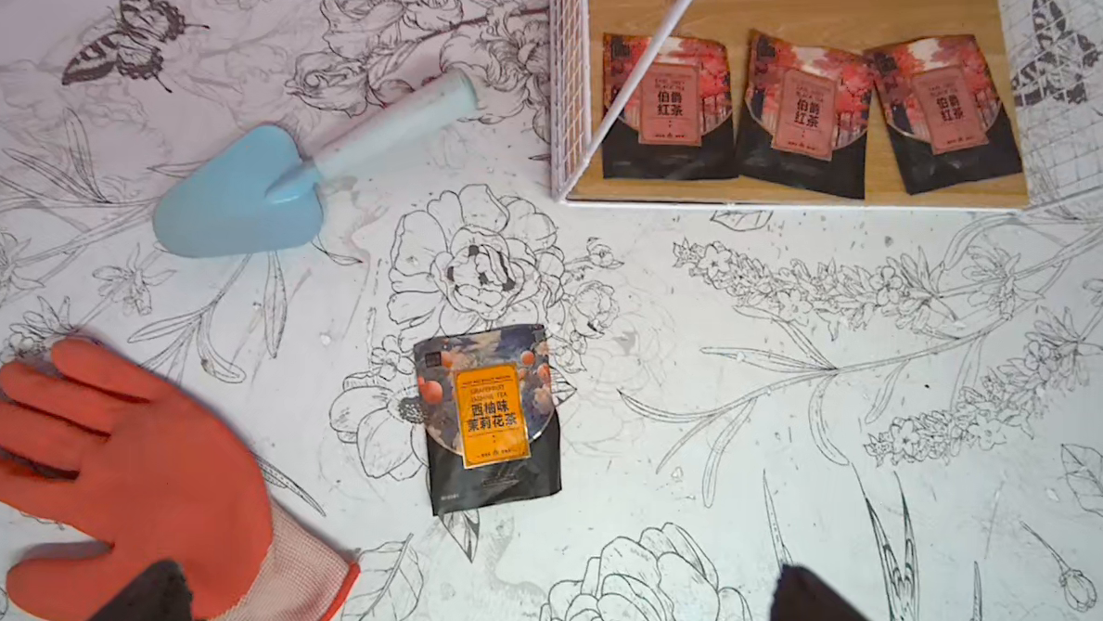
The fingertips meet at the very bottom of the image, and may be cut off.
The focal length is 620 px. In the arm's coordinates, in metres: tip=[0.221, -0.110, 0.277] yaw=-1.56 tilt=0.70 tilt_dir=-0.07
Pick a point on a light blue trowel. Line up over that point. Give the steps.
Light blue trowel: pixel (277, 184)
Where the gripper would land: (451, 454)
Error right in the picture ≈ -0.104 m
Error up in the picture ≈ 0.145 m
Picture right, in the arm's axes = (cos(yaw), sin(yaw)) = (cos(-1.56), sin(-1.56)) = (0.011, -1.000)
Picture up, in the arm's axes = (-sin(yaw), cos(yaw)) = (1.000, 0.011)
Move = error right × picture right + error up × picture up = -0.104 × (0.011, -1.000) + 0.145 × (1.000, 0.011) = (0.144, 0.106) m
Goal = tip + move = (0.221, -0.110) + (0.144, 0.106) = (0.365, -0.004) m
Distance to move = √(0.144² + 0.106²) = 0.179 m
Lined up already (within 0.02 m)? 0.179 ≥ 0.02, so no
